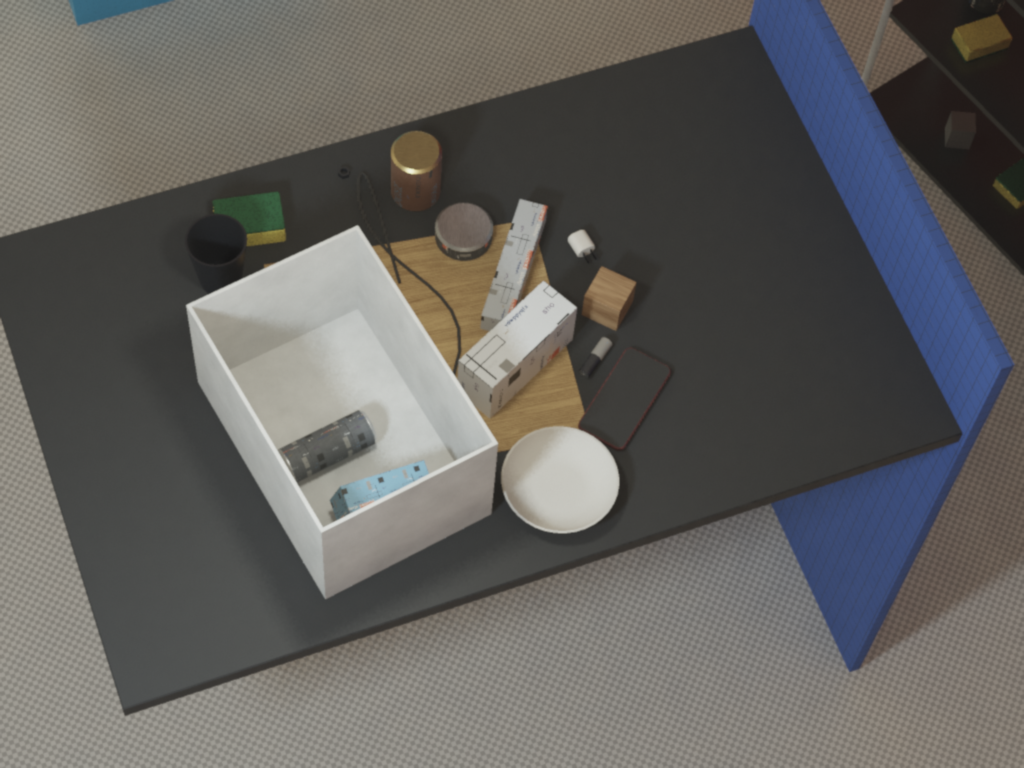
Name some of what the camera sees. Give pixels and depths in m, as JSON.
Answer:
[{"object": "box", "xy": [516, 349], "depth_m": 3.189}, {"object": "bowl", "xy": [560, 479], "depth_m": 3.200}]

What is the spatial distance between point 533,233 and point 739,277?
1.024 ft

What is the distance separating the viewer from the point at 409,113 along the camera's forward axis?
460.6 centimetres

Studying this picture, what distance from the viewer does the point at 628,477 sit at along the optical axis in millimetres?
3211

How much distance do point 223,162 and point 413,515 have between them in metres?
1.683

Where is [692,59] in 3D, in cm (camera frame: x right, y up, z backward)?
(28.0, 50.4, -355.5)

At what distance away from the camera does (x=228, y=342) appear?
318.7cm

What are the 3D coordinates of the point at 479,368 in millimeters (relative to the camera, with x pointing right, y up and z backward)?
(-45, 21, -3172)

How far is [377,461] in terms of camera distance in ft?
10.494

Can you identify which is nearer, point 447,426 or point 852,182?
point 447,426

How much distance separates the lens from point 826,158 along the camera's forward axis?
3459mm

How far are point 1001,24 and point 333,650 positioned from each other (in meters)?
1.723

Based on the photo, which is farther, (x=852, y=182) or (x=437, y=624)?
(x=437, y=624)

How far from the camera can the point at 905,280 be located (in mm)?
3306

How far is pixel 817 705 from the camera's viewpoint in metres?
4.056

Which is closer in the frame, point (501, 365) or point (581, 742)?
point (501, 365)

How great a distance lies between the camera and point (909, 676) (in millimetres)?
4090

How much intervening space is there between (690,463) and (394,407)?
0.426 metres
